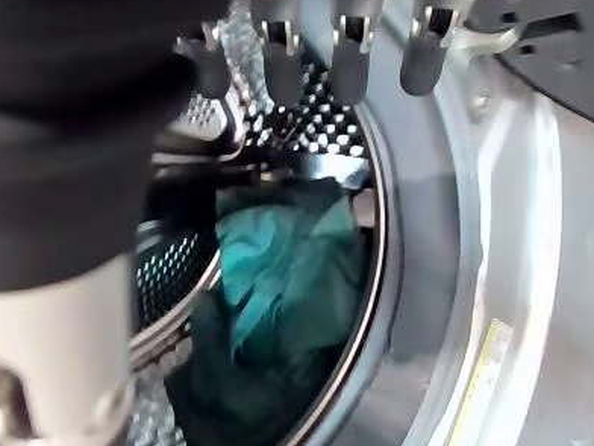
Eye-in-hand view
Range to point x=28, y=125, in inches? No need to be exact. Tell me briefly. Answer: Point x=28, y=125 sits 2 in from the camera.
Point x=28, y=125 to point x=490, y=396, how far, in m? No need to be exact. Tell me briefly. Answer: The segment joining point x=28, y=125 and point x=490, y=396 has a length of 0.28 m.
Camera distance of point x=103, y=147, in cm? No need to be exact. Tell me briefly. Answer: The camera sees point x=103, y=147 at a depth of 6 cm.
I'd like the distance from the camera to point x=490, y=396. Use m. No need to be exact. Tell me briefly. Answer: Point x=490, y=396 lies at roughly 0.27 m from the camera.
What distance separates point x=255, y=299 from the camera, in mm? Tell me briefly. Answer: Point x=255, y=299 lies at roughly 474 mm from the camera.
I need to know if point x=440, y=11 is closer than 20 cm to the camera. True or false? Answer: true
